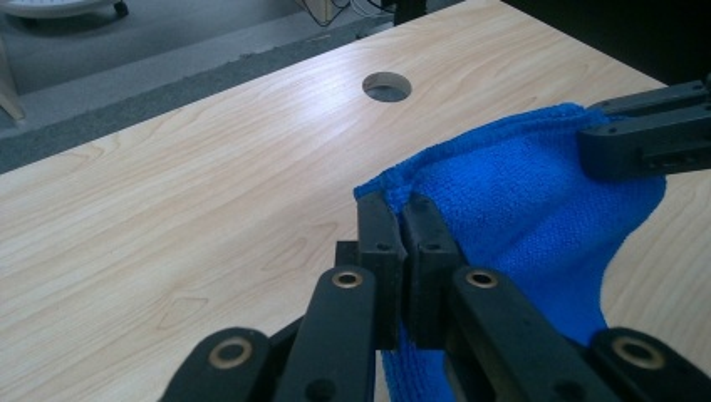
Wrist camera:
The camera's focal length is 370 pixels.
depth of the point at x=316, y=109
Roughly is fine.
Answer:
338 mm
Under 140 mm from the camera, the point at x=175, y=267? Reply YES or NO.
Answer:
NO
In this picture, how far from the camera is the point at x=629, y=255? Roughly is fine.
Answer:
259 mm
